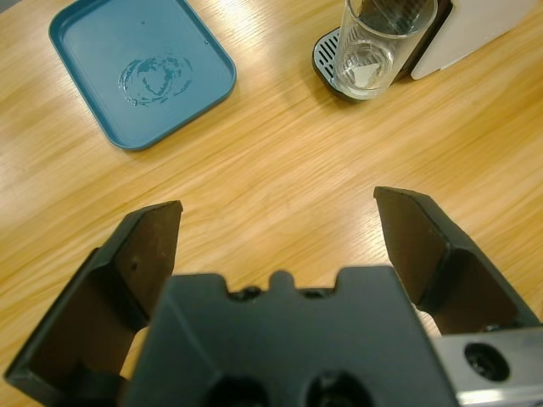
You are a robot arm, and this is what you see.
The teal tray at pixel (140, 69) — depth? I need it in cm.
31.0 centimetres

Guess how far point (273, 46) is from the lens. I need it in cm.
31.3 centimetres

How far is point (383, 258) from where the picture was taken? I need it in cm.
27.0 centimetres

